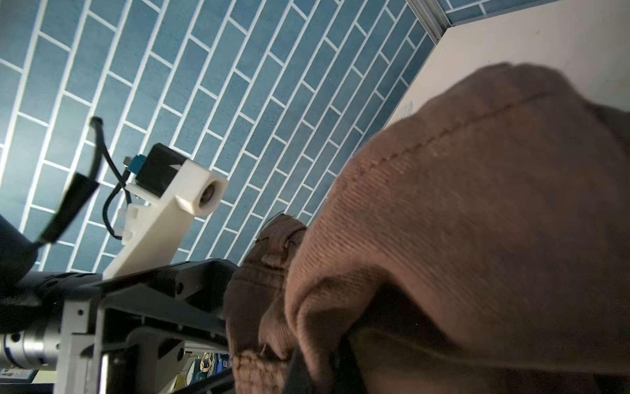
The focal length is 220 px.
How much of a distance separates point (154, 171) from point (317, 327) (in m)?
0.125

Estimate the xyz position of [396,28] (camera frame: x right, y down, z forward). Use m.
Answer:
(0.166, -0.354, 0.474)

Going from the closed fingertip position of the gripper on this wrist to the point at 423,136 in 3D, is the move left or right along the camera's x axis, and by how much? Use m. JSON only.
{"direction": "right", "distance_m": 0.028}

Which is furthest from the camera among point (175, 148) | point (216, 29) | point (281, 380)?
point (175, 148)

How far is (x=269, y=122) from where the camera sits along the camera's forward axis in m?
0.479

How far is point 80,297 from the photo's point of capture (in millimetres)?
90

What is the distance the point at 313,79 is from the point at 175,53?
9.96 inches

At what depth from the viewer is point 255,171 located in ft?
1.696

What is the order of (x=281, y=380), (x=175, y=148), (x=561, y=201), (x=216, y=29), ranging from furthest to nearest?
1. (x=175, y=148)
2. (x=216, y=29)
3. (x=281, y=380)
4. (x=561, y=201)

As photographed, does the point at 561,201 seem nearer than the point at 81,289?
Yes

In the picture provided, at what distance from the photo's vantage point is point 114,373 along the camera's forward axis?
0.274ft

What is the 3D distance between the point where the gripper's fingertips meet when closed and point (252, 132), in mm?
453

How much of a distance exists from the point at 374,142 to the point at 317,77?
471 millimetres

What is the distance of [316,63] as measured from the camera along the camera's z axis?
45.7cm

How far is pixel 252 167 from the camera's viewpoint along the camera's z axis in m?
0.510

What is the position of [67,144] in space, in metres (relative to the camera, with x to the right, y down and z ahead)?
(-0.448, -0.101, 0.393)

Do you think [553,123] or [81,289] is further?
[81,289]

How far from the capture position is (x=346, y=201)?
6.3 centimetres

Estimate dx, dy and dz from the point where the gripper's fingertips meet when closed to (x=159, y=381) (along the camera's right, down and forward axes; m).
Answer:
(-0.069, 0.021, 0.001)

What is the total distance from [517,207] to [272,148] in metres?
0.495

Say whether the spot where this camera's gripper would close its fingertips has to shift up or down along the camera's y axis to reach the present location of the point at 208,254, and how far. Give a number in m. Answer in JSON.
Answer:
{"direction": "down", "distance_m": 0.071}

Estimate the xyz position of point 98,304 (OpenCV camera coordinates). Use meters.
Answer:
(-0.092, 0.039, 0.092)

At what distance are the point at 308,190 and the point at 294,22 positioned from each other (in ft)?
1.092

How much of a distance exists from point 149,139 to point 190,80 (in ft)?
0.440

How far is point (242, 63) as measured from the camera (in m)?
0.418

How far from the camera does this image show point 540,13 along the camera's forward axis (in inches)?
13.28
